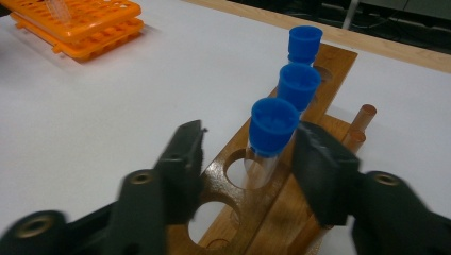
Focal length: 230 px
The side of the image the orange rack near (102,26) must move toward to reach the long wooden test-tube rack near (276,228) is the right.
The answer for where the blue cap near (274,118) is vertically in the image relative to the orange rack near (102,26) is down.
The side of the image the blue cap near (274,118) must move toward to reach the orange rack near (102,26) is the left.
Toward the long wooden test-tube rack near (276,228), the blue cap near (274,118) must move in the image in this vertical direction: down.
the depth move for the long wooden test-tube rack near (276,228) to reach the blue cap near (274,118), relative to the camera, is closer
